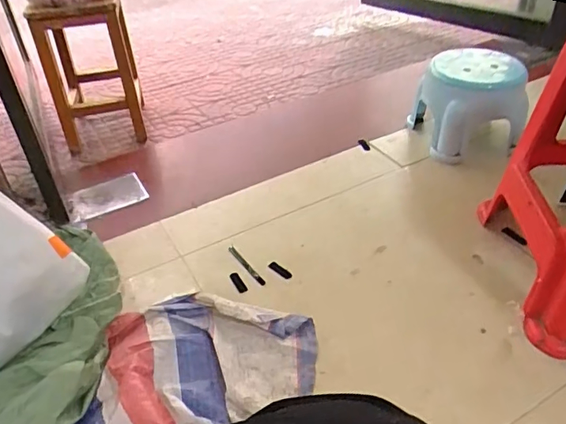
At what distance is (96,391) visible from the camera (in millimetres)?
751

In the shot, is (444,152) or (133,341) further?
(444,152)

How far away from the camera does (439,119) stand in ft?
4.207

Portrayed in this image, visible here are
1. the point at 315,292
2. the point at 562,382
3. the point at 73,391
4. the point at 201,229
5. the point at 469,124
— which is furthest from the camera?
the point at 469,124

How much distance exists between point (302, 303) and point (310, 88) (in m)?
1.100

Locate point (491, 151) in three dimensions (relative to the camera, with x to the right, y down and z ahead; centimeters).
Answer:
(53.3, -15.5, 125.9)

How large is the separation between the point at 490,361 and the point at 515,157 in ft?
1.330

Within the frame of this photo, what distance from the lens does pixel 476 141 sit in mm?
1275

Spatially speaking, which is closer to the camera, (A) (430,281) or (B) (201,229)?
(A) (430,281)

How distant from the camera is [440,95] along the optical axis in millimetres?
1260

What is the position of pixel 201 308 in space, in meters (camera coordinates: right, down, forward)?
(-0.147, 0.174, 0.891)

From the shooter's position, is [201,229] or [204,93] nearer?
[201,229]

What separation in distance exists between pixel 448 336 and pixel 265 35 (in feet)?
6.405

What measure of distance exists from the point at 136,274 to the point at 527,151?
795 mm

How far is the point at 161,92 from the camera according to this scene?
1.562 meters

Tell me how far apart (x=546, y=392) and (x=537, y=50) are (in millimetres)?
1379

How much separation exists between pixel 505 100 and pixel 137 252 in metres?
0.981

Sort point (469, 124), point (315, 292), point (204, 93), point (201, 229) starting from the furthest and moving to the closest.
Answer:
point (204, 93)
point (469, 124)
point (201, 229)
point (315, 292)

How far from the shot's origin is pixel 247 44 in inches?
79.19

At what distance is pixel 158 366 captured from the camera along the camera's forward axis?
2.576 ft

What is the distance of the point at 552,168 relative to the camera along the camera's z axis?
1.044 m

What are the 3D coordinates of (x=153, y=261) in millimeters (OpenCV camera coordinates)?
(-264, 101, 1007)

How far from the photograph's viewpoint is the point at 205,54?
6.279 ft
